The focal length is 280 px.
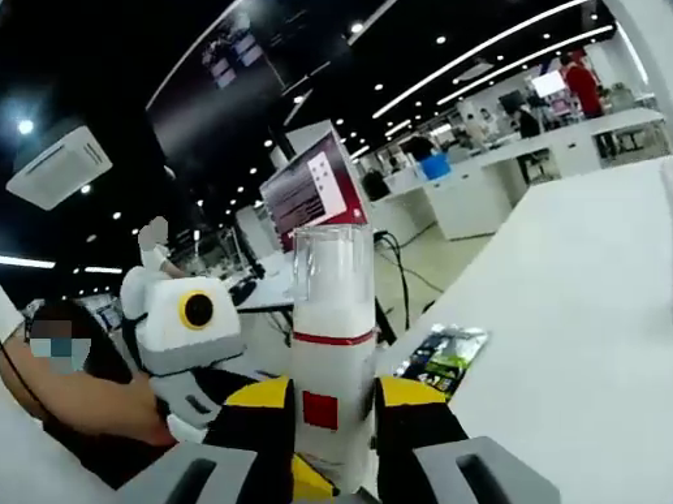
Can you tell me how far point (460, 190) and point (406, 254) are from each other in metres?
1.124

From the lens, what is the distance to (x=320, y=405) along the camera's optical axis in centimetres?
9.4

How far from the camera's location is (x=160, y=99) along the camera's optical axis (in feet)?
2.039

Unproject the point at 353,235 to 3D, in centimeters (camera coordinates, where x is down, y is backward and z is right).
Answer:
(-0.6, -10.1, 0.6)

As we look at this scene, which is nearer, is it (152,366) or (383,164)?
(152,366)

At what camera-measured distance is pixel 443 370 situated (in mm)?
349

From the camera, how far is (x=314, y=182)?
65.3cm

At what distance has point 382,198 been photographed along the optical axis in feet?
12.132

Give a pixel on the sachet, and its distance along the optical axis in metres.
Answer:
[443, 356], 0.378 metres

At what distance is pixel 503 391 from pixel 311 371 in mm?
295

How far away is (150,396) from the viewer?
14.6 cm

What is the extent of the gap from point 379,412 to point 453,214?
3074 mm

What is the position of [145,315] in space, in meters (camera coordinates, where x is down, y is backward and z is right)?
(0.042, -0.150, -0.129)

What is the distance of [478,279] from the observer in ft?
1.781

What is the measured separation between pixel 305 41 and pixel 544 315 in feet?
2.241

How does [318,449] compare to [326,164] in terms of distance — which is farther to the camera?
[326,164]

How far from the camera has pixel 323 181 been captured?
2.066 ft

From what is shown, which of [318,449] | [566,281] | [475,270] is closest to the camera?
[318,449]
